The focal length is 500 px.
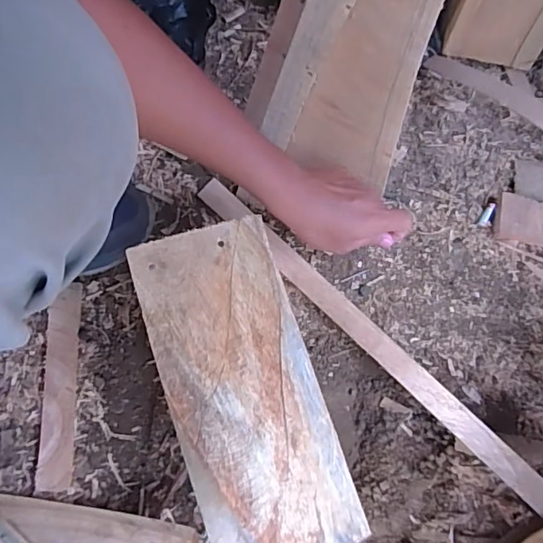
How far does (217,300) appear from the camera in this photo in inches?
16.43

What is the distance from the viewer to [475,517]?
48.8 centimetres

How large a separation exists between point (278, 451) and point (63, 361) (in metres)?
0.267

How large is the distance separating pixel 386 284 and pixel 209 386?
0.250m

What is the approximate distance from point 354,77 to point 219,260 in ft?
0.715

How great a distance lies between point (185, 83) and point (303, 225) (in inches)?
6.22

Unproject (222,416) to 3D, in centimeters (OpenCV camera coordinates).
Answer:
(-3.8, 11.3, 39.4)

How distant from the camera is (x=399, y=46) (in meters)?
0.434

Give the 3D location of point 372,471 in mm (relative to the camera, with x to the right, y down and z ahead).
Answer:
(103, 203, 509)

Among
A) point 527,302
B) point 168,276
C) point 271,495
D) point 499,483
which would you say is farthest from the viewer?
point 527,302

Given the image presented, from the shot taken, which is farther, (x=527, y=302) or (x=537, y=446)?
(x=527, y=302)

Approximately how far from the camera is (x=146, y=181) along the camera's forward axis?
1.945 ft

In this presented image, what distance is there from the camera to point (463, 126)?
61.5 centimetres

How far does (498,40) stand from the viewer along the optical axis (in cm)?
59.0

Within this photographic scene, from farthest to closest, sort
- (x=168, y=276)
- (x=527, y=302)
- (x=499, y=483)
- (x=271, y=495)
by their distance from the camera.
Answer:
1. (x=527, y=302)
2. (x=499, y=483)
3. (x=168, y=276)
4. (x=271, y=495)

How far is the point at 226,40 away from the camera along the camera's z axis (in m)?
0.640

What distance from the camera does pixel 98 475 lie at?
51.6 centimetres

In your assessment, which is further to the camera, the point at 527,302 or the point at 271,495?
the point at 527,302

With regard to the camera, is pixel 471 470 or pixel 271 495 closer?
pixel 271 495

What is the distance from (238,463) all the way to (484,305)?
13.01 inches

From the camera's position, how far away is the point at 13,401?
1.744ft

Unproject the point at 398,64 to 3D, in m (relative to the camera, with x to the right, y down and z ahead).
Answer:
(0.115, -0.186, 0.446)

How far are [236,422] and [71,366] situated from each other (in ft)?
0.751
